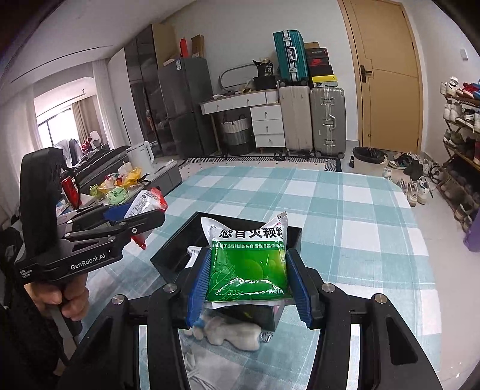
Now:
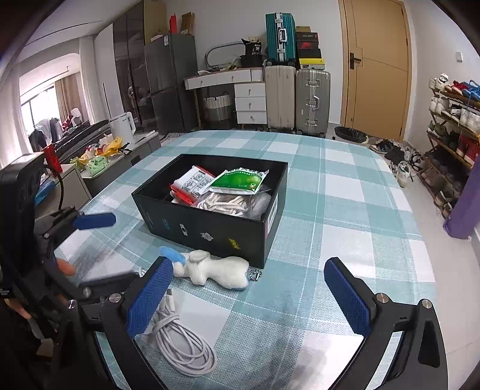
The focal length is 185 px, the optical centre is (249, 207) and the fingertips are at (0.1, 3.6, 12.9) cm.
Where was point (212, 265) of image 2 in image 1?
[228, 330]
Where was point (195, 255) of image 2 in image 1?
[212, 323]
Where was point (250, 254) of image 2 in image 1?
[262, 322]
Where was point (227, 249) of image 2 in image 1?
[242, 315]
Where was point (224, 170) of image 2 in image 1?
[241, 232]
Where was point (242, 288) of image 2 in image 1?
[254, 350]
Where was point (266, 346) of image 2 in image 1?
out of view
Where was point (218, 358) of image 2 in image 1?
out of view
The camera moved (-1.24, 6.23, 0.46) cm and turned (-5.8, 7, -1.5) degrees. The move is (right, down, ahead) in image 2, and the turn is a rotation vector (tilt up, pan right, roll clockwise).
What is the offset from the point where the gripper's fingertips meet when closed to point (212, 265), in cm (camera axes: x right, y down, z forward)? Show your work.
Match in image 1: (228, 330)
Lens distortion: too large to triangulate
Estimated depth ≈ 17.8 cm
Right of the camera ≈ -3.7 cm
Down from the camera ≈ 5.9 cm
Offset = (right, down, depth) - fingertips = (-3.7, 5.9, 17.8) - (0.1, 3.6, 12.9) = (-3.8, 2.3, 4.9) cm
Between the fingers? no
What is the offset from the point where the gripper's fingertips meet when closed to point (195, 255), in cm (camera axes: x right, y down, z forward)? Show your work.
Match in image 1: (212, 323)
Lens distortion: too large to triangulate
Estimated depth ≈ 17.4 cm
Right of the camera ≈ -5.3 cm
Down from the camera ≈ 4.8 cm
Offset = (right, down, depth) - fingertips = (-5.3, 4.8, 17.4) - (0.1, 3.6, 12.9) = (-5.4, 1.2, 4.5) cm
Between the fingers? no
